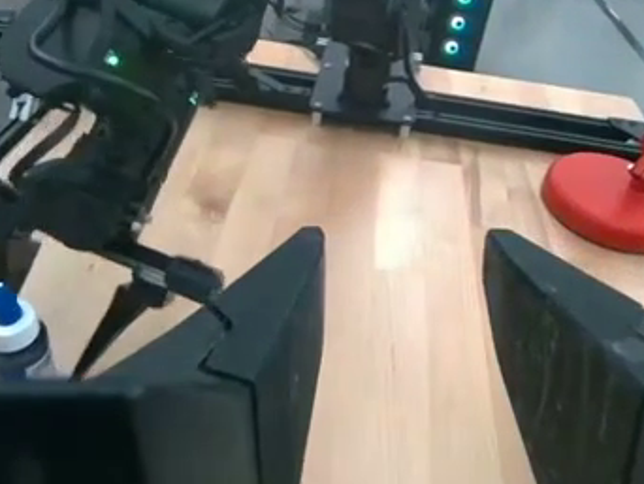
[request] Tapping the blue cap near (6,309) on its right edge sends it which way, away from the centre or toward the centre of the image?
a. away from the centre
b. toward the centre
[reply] a. away from the centre
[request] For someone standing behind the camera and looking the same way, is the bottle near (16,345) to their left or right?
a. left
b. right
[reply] a. left
